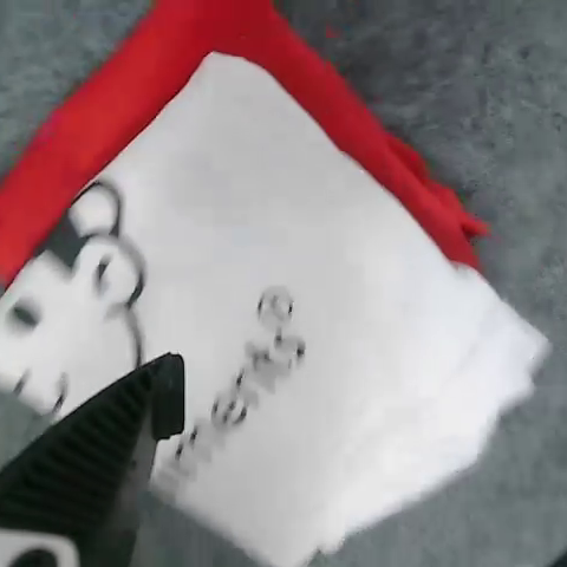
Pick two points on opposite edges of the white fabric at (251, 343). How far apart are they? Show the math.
Physical size ≈ 16.7 cm
Edges: (83, 195), (422, 493)
Apparent size = √((422 - 83)² + (493 - 195)²) = 451 px
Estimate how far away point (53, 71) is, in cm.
21.3
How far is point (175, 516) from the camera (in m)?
0.250
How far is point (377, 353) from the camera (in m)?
0.189
